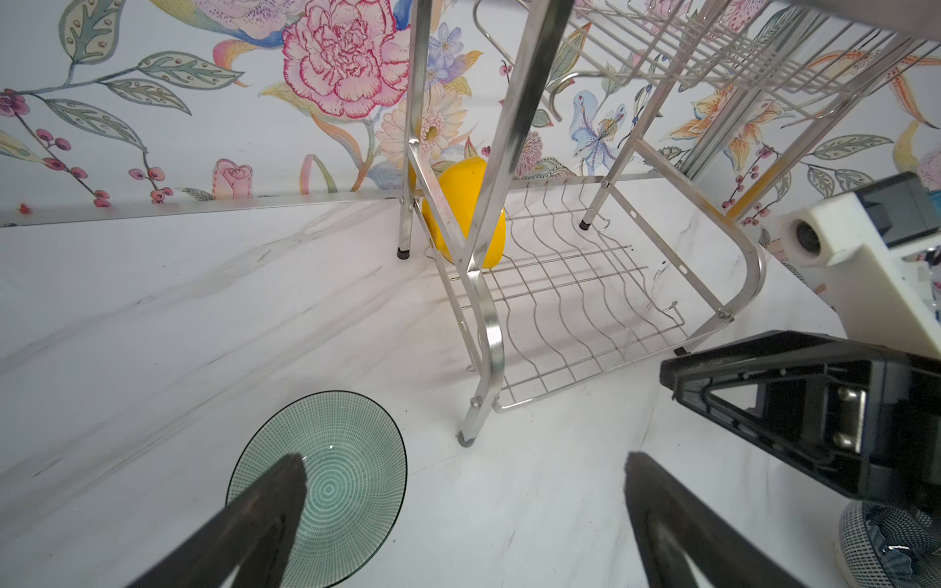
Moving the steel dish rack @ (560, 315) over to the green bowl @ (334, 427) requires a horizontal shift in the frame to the left.
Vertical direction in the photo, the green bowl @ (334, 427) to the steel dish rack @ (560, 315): up.
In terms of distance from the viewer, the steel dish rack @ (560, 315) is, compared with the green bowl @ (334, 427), farther.
